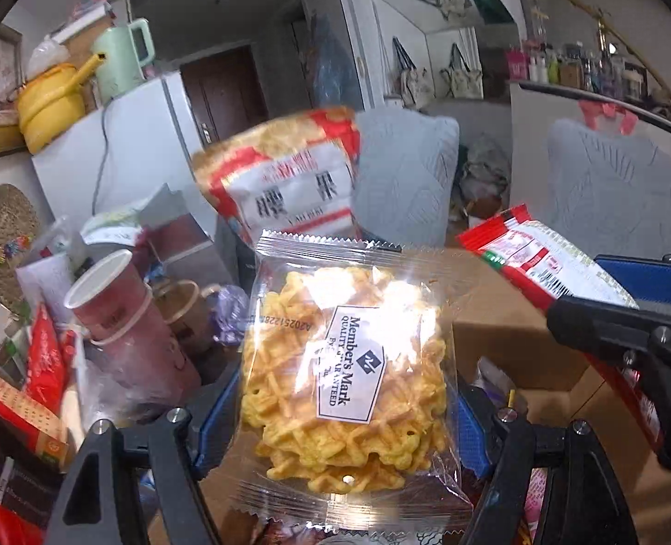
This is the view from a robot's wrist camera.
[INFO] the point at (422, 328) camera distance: 100mm.
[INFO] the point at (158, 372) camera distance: 216mm.
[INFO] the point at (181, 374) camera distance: 253mm.
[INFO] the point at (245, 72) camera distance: 2746mm.
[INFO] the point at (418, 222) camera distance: 454mm.
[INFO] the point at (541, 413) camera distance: 181mm.
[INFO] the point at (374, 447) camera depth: 76mm.
